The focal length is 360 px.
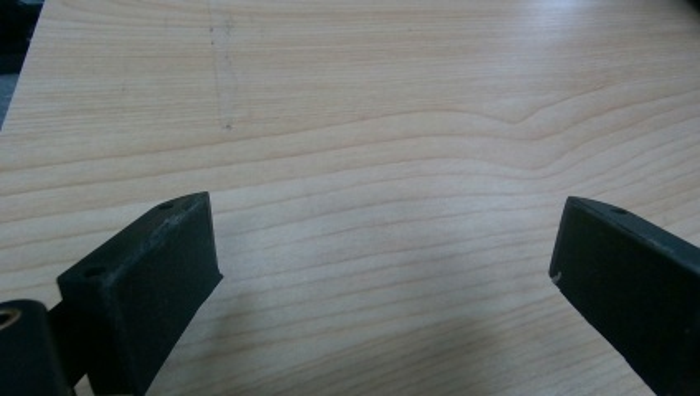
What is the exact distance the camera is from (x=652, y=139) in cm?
15.9

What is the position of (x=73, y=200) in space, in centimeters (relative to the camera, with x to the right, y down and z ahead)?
(-9.4, 0.1, 12.1)

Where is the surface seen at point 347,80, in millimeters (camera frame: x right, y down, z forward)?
(-1, -54, 162)

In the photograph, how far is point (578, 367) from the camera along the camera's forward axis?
10.7 cm

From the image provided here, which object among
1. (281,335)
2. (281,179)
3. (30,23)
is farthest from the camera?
(30,23)

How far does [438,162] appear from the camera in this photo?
0.14 m

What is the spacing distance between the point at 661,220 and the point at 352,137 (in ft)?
0.41

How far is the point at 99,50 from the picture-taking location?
0.16 m

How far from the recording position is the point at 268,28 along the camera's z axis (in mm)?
176

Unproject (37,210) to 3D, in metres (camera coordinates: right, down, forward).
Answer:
(-0.104, 0.004, 0.118)

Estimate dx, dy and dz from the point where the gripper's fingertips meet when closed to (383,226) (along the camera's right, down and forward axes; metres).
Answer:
(0.002, 0.003, 0.012)

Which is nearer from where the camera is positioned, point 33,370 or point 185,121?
point 33,370

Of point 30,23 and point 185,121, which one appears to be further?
point 30,23

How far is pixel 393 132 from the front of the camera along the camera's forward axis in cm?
14.8

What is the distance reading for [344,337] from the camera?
0.349 ft

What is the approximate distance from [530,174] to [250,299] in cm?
11.6

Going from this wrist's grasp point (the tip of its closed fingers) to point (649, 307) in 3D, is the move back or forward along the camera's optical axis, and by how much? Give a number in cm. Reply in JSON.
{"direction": "back", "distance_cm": 4.8}

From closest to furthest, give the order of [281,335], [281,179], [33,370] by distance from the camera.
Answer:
1. [33,370]
2. [281,335]
3. [281,179]

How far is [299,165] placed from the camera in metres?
0.14

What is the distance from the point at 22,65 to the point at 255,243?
13.9cm

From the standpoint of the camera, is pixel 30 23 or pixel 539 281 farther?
pixel 30 23

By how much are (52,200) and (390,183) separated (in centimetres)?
11.7

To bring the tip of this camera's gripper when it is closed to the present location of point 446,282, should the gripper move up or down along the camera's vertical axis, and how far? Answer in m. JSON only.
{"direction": "down", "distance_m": 0.020}

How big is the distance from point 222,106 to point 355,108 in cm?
5.5

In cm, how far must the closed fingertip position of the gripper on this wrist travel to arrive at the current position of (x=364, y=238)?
1.2

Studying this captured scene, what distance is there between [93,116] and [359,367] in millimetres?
136

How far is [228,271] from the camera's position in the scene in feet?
0.37
